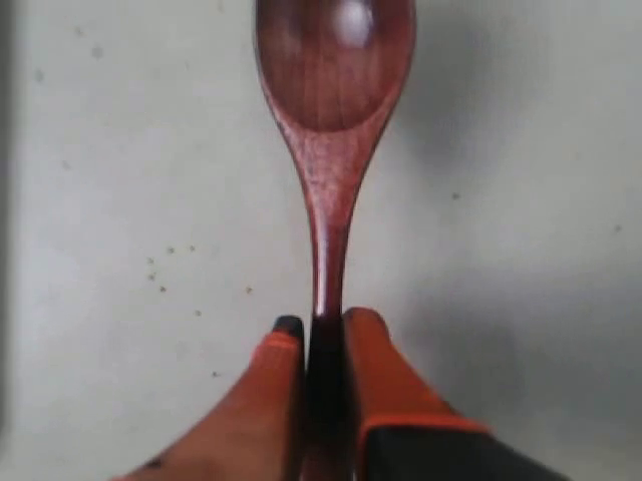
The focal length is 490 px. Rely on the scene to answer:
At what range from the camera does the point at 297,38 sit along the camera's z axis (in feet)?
0.372

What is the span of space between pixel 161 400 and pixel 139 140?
8.3cm

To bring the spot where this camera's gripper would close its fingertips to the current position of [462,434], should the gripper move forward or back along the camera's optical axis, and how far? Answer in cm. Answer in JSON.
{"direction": "back", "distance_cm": 5.1}

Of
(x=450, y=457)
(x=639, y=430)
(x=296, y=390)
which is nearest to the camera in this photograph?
(x=450, y=457)

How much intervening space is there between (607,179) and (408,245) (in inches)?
2.51

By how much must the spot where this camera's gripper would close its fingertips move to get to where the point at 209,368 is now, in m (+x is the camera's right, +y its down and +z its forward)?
(-0.037, 0.014, 0.039)

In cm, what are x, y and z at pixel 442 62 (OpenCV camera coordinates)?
(3.8, -4.9, 15.5)

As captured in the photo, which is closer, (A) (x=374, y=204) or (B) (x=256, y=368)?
(B) (x=256, y=368)

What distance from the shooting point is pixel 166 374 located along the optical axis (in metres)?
0.159

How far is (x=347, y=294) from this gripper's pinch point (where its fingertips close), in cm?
3.9

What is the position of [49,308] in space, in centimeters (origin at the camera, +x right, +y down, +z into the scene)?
(-8.7, 2.8, 16.1)

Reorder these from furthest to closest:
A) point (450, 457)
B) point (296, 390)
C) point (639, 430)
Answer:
point (639, 430), point (296, 390), point (450, 457)

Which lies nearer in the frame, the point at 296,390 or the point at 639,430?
the point at 296,390

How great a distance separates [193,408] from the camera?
15.9 centimetres

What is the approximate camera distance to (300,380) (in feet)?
0.317

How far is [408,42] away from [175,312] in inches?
4.22

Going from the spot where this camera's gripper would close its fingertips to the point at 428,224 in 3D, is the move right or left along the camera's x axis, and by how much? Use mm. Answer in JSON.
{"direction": "right", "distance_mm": 33}

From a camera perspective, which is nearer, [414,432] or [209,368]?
[414,432]

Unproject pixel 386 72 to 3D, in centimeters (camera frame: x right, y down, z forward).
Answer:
(1.5, -3.3, 11.2)

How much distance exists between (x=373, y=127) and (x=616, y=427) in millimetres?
124

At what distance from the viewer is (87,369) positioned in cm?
16.0

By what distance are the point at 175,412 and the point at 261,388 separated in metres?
0.090

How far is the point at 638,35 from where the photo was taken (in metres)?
0.153

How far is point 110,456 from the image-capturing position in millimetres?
160

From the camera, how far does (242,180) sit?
0.518 ft

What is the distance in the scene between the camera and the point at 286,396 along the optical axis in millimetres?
83

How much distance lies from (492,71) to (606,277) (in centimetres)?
7.3
